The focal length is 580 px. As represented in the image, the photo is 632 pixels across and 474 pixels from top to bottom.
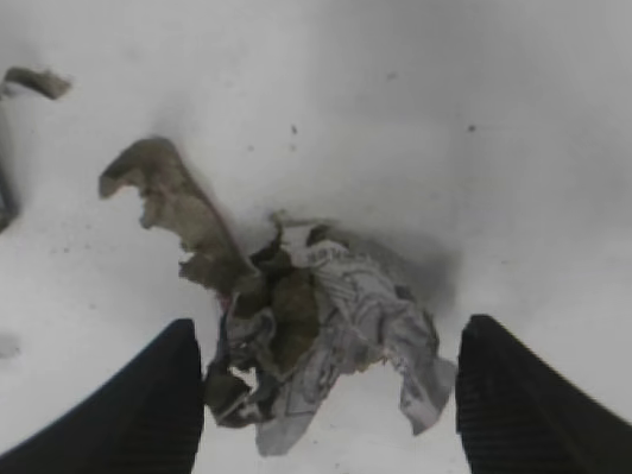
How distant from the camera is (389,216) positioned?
0.120 meters

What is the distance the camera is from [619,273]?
0.406 feet

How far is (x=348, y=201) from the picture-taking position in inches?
4.68

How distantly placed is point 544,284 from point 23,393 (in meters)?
0.127

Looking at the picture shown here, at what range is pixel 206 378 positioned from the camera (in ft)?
0.403

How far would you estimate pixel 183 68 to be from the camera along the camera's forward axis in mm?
107

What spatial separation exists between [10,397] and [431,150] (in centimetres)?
11.9

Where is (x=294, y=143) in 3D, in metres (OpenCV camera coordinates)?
(-0.004, -0.018, 0.113)

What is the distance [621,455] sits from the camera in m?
0.071

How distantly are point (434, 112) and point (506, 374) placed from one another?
0.049 meters

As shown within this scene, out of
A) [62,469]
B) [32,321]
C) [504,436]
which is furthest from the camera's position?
[32,321]

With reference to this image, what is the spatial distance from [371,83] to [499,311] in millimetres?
59

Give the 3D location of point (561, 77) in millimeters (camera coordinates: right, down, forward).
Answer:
(45, -29, 105)

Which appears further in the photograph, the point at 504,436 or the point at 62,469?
the point at 504,436

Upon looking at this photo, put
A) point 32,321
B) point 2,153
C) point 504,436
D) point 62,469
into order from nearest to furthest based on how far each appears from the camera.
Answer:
point 62,469, point 504,436, point 2,153, point 32,321

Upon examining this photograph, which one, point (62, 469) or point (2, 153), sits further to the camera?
point (2, 153)

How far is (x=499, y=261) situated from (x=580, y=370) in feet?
0.120

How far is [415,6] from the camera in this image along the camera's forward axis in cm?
10.0

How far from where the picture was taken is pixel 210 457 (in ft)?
0.515

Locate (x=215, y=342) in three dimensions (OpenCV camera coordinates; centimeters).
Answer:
(-2.3, 2.5, 13.8)

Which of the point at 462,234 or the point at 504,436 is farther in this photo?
the point at 462,234

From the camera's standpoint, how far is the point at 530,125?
0.109 metres

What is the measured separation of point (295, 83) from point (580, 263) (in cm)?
7.1
